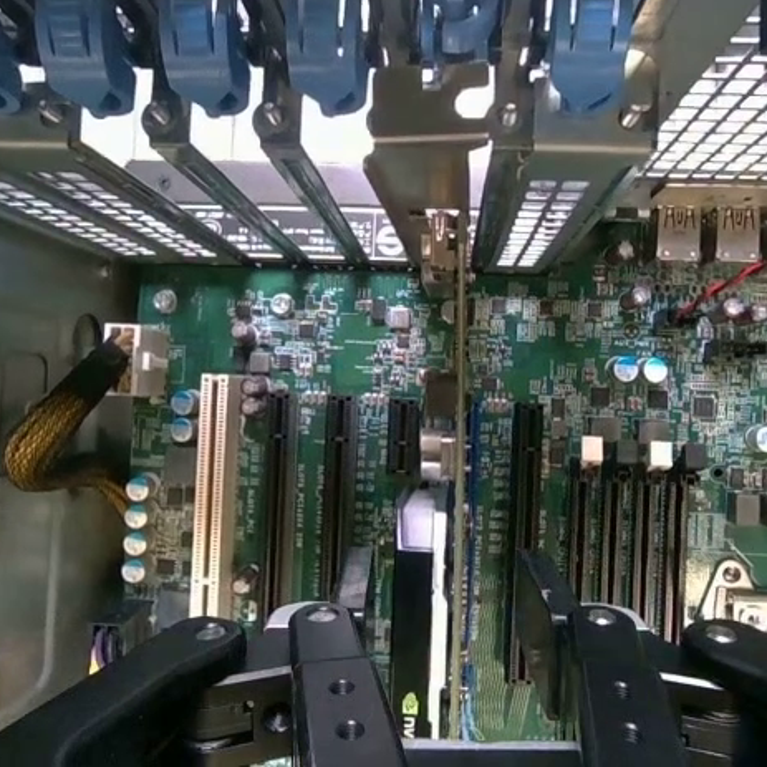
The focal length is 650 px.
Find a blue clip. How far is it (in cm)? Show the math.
Location: (202, 45)
Edge pixels: (161, 49), (243, 37)
Span in pixels = sqrt((243 - 161)^2 + (49 - 37)^2) = 83 px
Real span ≈ 1.3 cm
Depth = focal length * real span / span in pixels = 650 * 1.3 / 83 = 10.2 cm
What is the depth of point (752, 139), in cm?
15.1
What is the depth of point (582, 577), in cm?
21.1
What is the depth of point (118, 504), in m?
0.225
